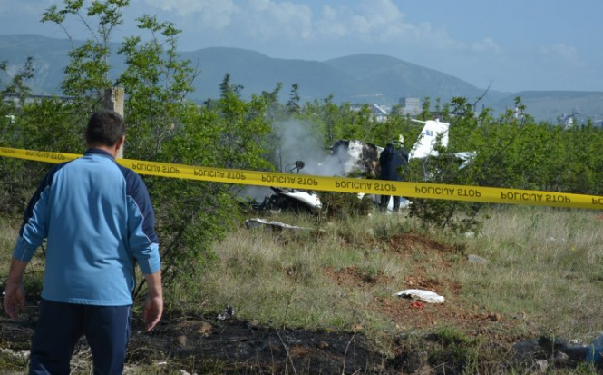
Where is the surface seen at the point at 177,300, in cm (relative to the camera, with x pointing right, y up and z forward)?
(-128, -117, 804)

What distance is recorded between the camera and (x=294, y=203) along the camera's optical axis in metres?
15.4

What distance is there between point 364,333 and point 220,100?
2981mm

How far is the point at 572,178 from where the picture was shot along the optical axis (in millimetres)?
22562

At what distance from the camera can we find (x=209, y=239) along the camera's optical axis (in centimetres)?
788

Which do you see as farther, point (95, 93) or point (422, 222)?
point (422, 222)

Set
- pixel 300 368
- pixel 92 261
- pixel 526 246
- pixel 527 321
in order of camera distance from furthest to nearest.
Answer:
pixel 526 246 → pixel 527 321 → pixel 300 368 → pixel 92 261

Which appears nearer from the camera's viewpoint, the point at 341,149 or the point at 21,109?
the point at 21,109

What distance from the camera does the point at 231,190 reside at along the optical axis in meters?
8.40

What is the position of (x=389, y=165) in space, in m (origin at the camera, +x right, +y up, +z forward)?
(2.01, 0.50, 17.83)

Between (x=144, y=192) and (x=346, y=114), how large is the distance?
2470cm

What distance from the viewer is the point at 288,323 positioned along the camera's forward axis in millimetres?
7551

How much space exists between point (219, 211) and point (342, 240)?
4.70 meters

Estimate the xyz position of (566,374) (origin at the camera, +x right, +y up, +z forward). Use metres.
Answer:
(2.03, -1.43, 5.98)

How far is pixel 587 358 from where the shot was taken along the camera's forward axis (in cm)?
632

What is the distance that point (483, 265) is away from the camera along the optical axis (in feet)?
36.9

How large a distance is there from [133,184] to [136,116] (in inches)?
167

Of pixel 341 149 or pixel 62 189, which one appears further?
pixel 341 149

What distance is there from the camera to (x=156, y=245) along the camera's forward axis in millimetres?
4254

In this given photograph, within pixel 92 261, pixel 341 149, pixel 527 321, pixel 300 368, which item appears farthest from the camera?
pixel 341 149

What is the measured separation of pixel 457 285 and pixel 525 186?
7.91 meters

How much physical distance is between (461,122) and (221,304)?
29.3 feet

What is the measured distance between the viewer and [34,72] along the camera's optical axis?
50.9ft
